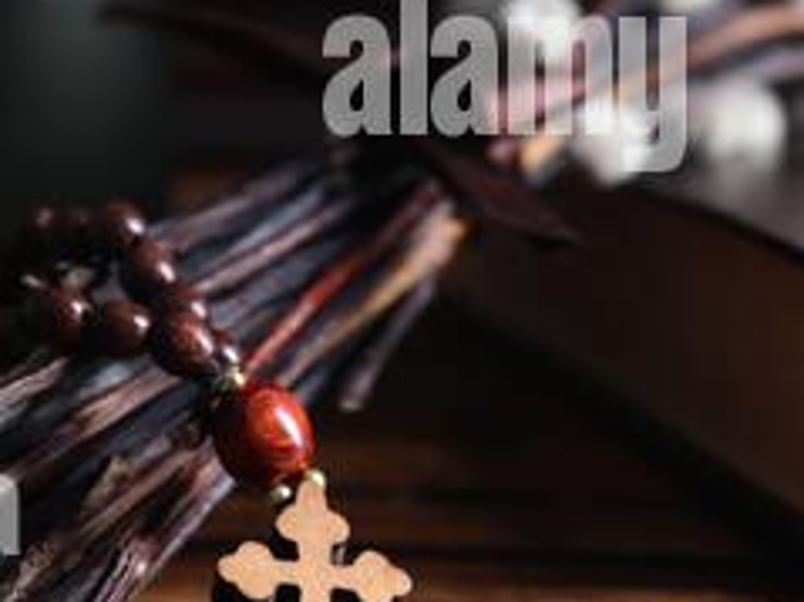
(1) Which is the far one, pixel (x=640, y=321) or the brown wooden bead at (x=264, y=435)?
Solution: Pixel (x=640, y=321)
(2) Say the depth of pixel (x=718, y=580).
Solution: 56 centimetres
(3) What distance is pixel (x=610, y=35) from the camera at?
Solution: 69 centimetres
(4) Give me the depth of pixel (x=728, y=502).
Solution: 59 centimetres
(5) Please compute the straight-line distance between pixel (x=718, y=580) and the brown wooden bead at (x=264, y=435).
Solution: 10 centimetres
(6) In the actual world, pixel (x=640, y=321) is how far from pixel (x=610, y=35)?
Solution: 7 centimetres
